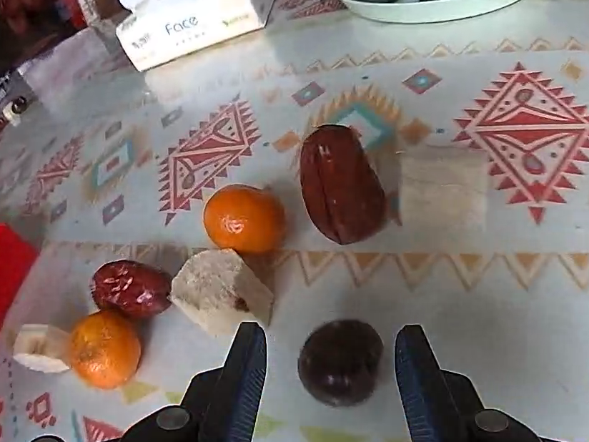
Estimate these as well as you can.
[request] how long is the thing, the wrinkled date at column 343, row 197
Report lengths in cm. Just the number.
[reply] 4.6
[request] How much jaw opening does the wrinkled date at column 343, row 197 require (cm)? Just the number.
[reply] 2.8
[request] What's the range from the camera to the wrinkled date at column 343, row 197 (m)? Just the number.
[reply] 0.157
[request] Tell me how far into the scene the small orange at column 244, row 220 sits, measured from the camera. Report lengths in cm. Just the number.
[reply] 17.0
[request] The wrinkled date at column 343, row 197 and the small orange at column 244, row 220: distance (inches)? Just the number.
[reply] 1.6
